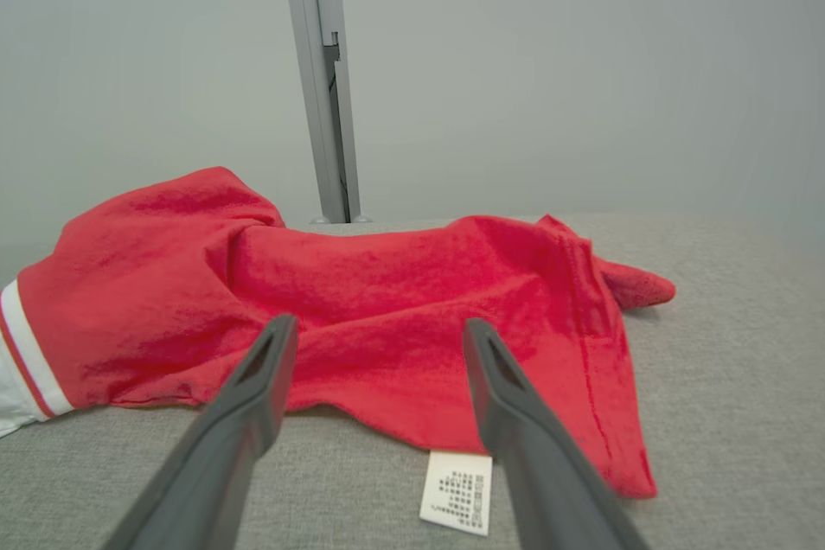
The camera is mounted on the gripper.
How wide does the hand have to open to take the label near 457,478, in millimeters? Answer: 25 millimeters
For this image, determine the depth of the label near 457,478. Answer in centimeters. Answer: 16.7 centimeters
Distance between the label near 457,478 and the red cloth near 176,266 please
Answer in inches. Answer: 6.8 inches
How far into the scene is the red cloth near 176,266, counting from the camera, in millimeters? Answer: 220 millimeters
